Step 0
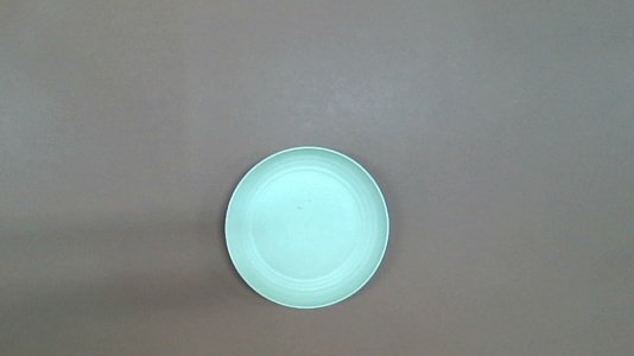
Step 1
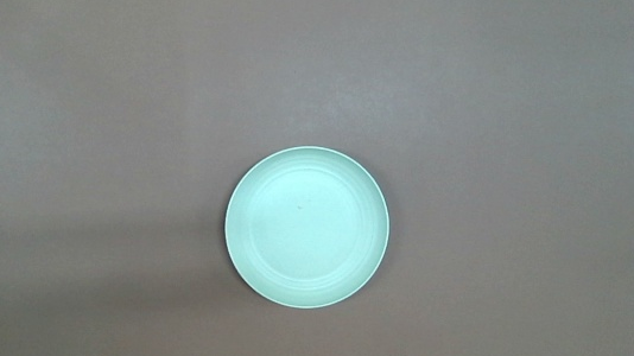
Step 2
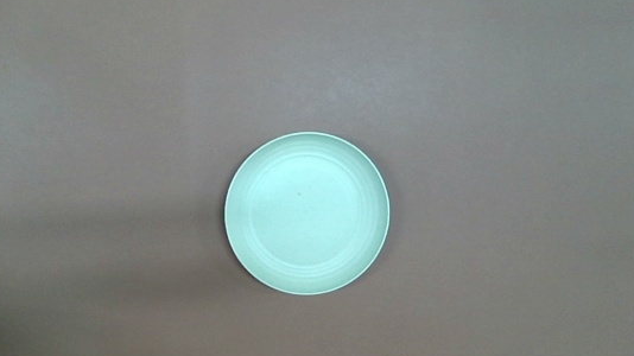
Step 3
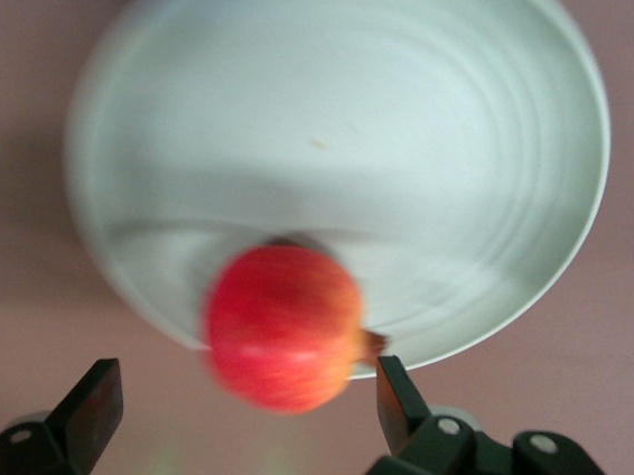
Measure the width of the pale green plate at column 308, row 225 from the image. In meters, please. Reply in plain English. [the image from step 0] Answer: Maybe 0.225 m.
